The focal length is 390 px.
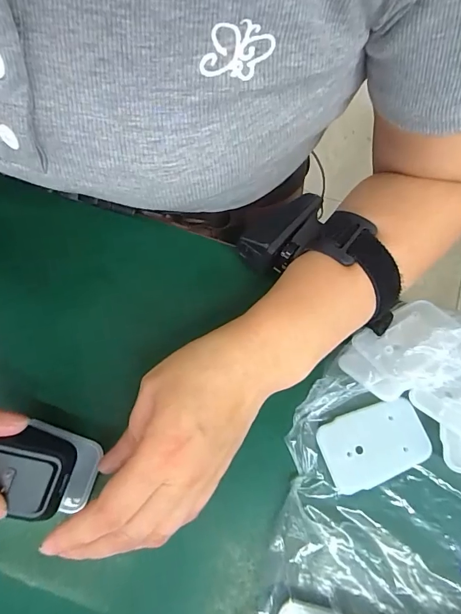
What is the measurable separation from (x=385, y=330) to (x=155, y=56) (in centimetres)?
20.7

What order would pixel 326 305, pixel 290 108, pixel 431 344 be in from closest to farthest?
1. pixel 290 108
2. pixel 326 305
3. pixel 431 344

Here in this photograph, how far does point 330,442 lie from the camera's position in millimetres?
249

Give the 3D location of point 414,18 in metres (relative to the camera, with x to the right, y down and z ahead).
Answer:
(0.074, -0.116, 0.156)

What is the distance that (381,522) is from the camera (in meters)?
0.239

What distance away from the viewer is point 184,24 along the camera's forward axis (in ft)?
0.458

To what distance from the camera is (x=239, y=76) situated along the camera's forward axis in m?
0.158

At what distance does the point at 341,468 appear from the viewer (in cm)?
24.3

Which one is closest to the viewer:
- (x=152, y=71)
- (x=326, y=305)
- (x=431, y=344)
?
(x=152, y=71)

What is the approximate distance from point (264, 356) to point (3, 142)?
16.5 centimetres

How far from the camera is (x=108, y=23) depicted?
0.140 meters

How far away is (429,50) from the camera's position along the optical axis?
0.168m

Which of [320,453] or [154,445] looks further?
[320,453]

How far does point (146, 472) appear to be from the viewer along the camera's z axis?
184mm

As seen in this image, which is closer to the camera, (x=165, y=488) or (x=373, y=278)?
(x=165, y=488)

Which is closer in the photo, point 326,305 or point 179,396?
point 179,396

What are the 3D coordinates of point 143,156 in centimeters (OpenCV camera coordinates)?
(-4.0, -6.9, 17.8)

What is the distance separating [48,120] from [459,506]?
314 mm

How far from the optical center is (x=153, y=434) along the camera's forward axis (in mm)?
191

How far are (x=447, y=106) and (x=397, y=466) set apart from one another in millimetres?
206

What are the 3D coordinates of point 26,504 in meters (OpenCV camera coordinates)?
(-0.101, 0.098, 0.192)

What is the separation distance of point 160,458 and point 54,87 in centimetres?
17.0

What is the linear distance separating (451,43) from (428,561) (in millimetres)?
273
